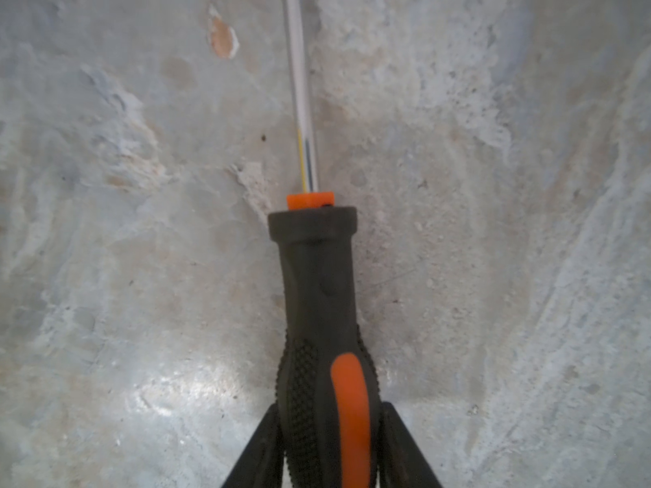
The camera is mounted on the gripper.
Estimate depth: the spot at (392, 348).
Answer:
Roughly 99 mm.
What depth would a depth sensor at the camera report for the spot at (206, 318)?
Answer:
Roughly 95 mm.
So how far away from us is the spot at (47, 383) in this picture?
Answer:
Roughly 95 mm.
what is distance of the spot at (502, 262) to the camera
Answer:
Roughly 96 mm.
Estimate the camera's range to the spot at (278, 160).
Answer:
Roughly 89 mm.
What's the length of the vector from the spot at (502, 262) to the spot at (177, 115)?
Answer:
Roughly 116 mm.
